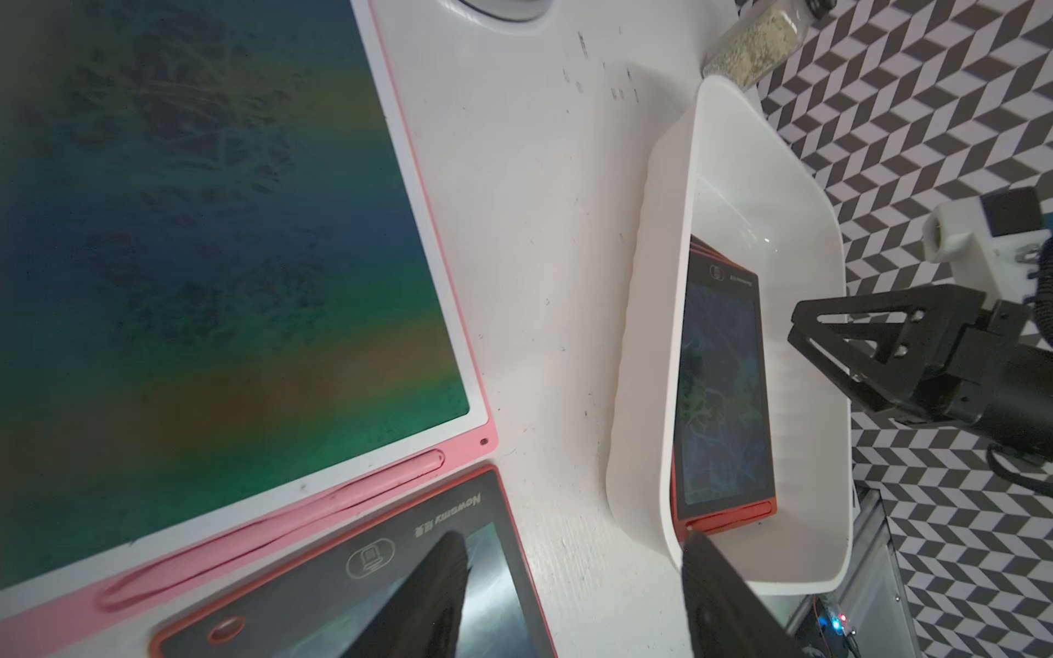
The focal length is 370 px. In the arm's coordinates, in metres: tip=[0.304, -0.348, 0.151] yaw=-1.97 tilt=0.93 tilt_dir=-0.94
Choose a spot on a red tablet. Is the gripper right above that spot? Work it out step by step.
Red tablet: at (722, 492)
Where the gripper would land: (419, 511)
Error right in the image ≈ 0.230 m
Error up in the image ≈ 0.003 m
Image right, in the arm's axes = (cos(yaw), sin(yaw)) = (cos(-1.97), sin(-1.97)) = (-0.389, -0.921)
Image up, in the arm's axes = (-sin(yaw), cos(yaw)) = (0.921, -0.389)
Move = error right × image right + error up × image up = 0.230 × (-0.389, -0.921) + 0.003 × (0.921, -0.389) = (-0.087, -0.213) m
Goal = tip + move = (0.304, -0.348) + (-0.087, -0.213) = (0.217, -0.561) m
Distance to move = √((-0.087)² + (-0.213)²) = 0.230 m
Lined up (within 0.02 m)? 0.230 ≥ 0.02, so no
